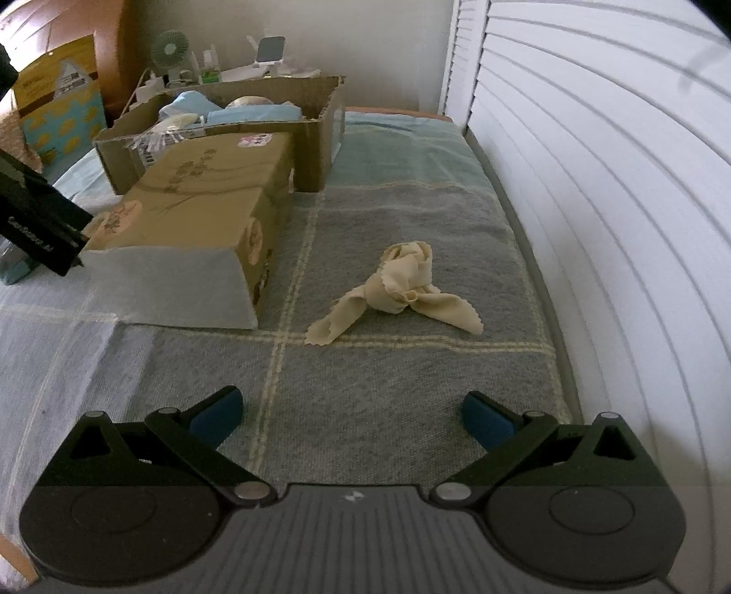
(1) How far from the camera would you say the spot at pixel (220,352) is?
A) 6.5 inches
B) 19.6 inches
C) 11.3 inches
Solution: A
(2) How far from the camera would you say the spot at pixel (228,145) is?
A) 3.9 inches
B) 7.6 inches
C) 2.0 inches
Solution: B
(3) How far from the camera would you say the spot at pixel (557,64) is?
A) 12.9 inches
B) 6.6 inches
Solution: B
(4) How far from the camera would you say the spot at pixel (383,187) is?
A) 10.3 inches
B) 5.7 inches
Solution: A
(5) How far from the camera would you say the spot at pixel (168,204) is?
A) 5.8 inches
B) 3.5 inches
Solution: A
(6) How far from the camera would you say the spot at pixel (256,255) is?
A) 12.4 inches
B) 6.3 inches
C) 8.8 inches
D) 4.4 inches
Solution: B
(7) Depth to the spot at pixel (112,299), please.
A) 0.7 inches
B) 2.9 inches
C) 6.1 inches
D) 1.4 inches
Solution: C
